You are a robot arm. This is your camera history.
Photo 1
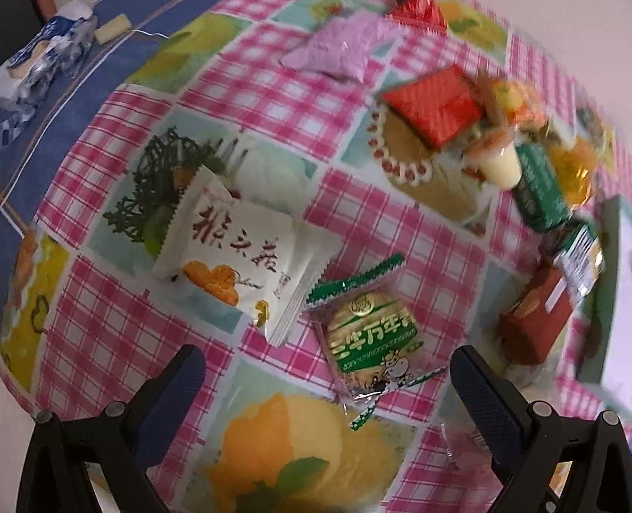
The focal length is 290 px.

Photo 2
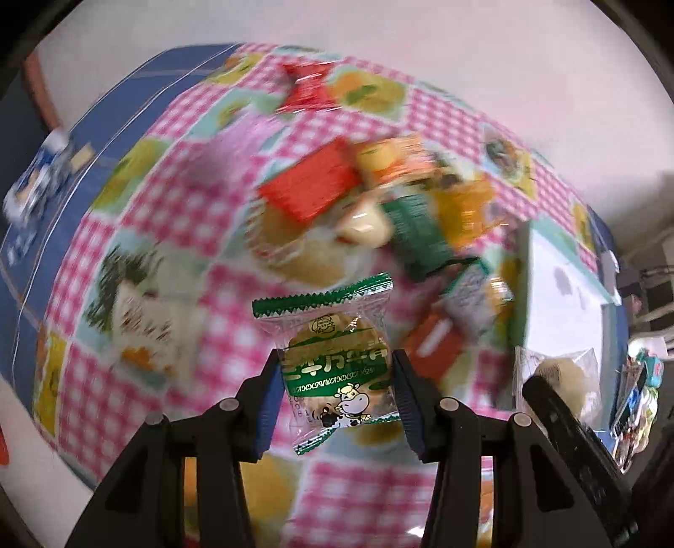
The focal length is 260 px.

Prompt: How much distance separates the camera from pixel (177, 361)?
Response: 16.2 centimetres

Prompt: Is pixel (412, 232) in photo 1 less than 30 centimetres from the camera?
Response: yes

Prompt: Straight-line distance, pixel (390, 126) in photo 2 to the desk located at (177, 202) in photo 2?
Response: 26.6 centimetres

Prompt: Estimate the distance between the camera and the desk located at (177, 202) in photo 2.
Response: 20.5 centimetres

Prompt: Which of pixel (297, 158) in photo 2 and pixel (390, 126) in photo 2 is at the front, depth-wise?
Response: pixel (297, 158) in photo 2

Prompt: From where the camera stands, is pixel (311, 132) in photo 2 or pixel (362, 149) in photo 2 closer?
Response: pixel (362, 149) in photo 2

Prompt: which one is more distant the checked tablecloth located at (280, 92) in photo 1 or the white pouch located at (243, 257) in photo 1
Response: the checked tablecloth

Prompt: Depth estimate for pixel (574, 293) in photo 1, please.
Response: 16.7 centimetres

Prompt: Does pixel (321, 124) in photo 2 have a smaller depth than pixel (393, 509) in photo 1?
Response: no

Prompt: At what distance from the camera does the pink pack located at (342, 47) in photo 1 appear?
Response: 16.3 centimetres

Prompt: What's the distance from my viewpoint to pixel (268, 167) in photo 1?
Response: 17.2 centimetres

